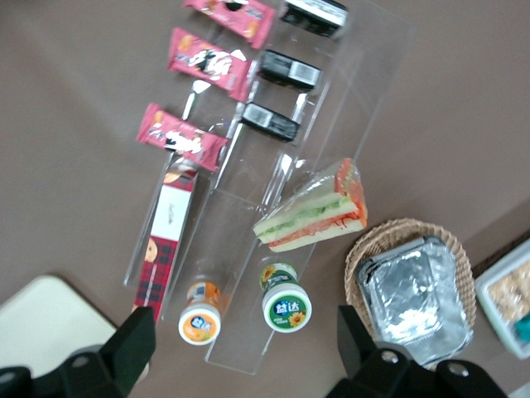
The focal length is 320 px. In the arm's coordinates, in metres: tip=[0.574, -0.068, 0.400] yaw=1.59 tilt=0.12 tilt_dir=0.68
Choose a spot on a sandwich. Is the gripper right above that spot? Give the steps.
Sandwich: pixel (326, 209)
Going straight down, the gripper lands at: (246, 178)
Gap right in the picture ≈ 0.081 m
Gap up in the picture ≈ 0.002 m
Picture right, in the arm's axes = (cos(yaw), sin(yaw)) = (cos(1.59), sin(1.59)) = (-0.019, 1.000)
Picture up, in the arm's axes = (-sin(yaw), cos(yaw)) = (-1.000, -0.019)
Move = gap right * picture right + gap up * picture up = 0.081 * (-0.019, 1.000) + 0.002 * (-1.000, -0.019) = (-0.004, 0.081) m
Target = tip + move = (0.574, -0.068) + (-0.004, 0.081) = (0.570, 0.013) m
Length of the move = sqrt((-0.004)^2 + 0.081^2) = 0.081 m
Lined up (within 0.02 m)? 0.081 >= 0.02, so no
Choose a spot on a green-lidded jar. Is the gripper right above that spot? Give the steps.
Green-lidded jar: pixel (286, 304)
Going straight down, the gripper lands at: (246, 178)
Gap right in the picture ≈ 0.040 m
Gap up in the picture ≈ -0.109 m
Picture right, in the arm's axes = (cos(yaw), sin(yaw)) = (cos(1.59), sin(1.59)) = (-0.019, 1.000)
Picture up, in the arm's axes = (-sin(yaw), cos(yaw)) = (-1.000, -0.019)
Move = gap right * picture right + gap up * picture up = 0.040 * (-0.019, 1.000) + (-0.109) * (-1.000, -0.019) = (0.108, 0.042) m
Target = tip + move = (0.574, -0.068) + (0.108, 0.042) = (0.682, -0.026) m
Length of the move = sqrt(0.108^2 + 0.042^2) = 0.116 m
Lined up (within 0.02 m)? 0.116 >= 0.02, so no
